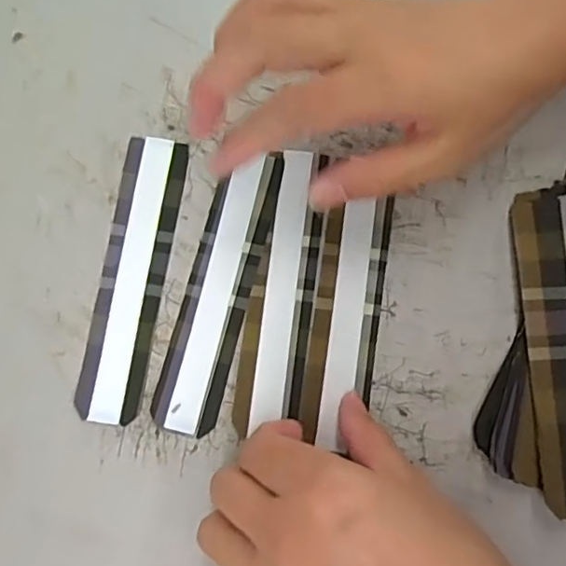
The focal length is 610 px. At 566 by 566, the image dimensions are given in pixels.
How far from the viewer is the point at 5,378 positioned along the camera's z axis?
0.961ft

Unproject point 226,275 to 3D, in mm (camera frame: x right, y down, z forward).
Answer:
(-28, -4, 299)

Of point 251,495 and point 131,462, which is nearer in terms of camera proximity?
point 251,495

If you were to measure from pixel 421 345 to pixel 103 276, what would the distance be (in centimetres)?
15.9

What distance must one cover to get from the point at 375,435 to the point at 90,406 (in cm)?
13.5

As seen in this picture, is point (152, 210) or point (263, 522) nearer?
point (263, 522)

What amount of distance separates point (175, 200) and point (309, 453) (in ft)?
0.49

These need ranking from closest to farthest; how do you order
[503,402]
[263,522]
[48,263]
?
[263,522]
[503,402]
[48,263]

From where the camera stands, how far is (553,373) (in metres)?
0.27

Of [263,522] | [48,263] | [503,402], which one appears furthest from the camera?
[48,263]

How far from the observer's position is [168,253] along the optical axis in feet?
1.00

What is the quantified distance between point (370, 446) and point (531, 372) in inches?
3.29

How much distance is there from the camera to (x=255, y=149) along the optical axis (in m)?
0.24

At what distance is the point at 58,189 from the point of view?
0.31m

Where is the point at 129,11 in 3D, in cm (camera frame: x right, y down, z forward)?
(-8.3, -14.7, 32.7)

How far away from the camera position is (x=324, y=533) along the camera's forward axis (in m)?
0.21

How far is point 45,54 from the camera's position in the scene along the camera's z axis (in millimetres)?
325

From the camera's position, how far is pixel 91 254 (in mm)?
302

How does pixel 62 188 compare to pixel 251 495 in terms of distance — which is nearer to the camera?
pixel 251 495

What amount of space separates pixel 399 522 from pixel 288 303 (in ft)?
0.40

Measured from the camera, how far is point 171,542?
0.28m

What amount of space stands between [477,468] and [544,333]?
0.07 metres

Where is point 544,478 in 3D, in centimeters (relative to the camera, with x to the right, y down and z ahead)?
(11.4, 8.5, 26.4)
